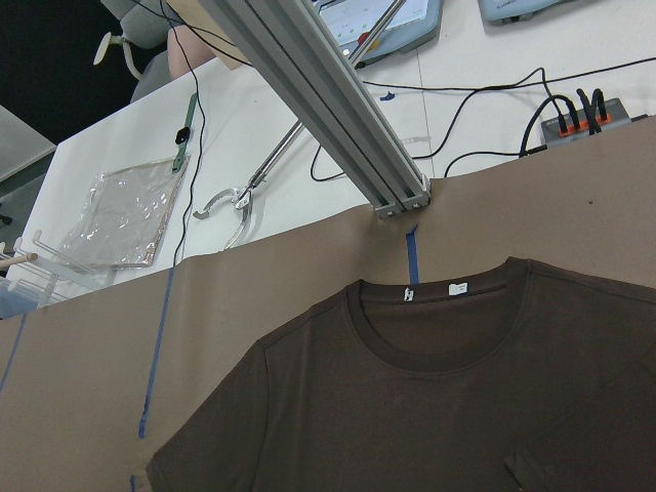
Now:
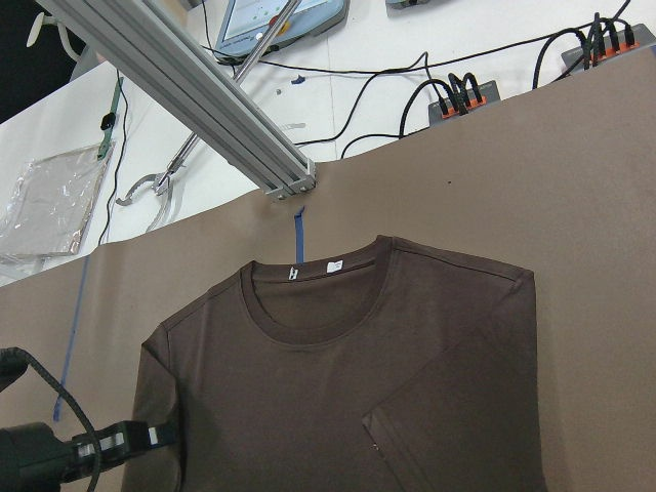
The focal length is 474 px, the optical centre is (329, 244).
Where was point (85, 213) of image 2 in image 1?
[159, 225]
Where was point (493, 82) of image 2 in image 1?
[617, 100]
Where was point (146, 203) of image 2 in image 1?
[224, 217]
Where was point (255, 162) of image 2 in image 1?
[374, 175]
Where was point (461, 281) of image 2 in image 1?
[616, 310]
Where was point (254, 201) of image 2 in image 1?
[358, 217]
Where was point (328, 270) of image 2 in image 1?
[450, 292]
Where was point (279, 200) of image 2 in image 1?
[388, 217]
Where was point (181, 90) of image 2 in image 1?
[320, 97]
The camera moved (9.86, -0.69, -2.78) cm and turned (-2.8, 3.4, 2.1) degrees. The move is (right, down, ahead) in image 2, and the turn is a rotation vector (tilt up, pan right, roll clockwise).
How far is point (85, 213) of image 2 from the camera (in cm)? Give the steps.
Same point in image 1: (159, 225)
Lens distortion: small
Without the rotation = (159, 225) rotated by (2.8, -3.4, -2.1) degrees = (125, 208)
Parallax in x = 125 − 85 = 40 px
Pixels from centre = 125 − 329 = -204 px
Depth = (focal length × move right − pixels from centre × move ahead) / parallax = (474 × 9.86 − (-204) × (-2.78)) / 40 = (4673.64 − 567.12) / 40 = 4106.52 / 40 = 102.7 cm
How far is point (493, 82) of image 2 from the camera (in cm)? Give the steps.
Same point in image 1: (617, 100)
Lens distortion: small
Without the rotation = (617, 100) rotated by (2.8, -3.4, -2.1) degrees = (578, 70)
Parallax in x = 578 − 493 = 85 px
Pixels from centre = 578 − 329 = 249 px
Depth = (focal length × move right − pixels from centre × move ahead) / parallax = (474 × 9.86 − 249 × (-2.78)) / 85 = (4673.64 − (-692.22)) / 85 = 5365.86 / 85 = 63.1 cm
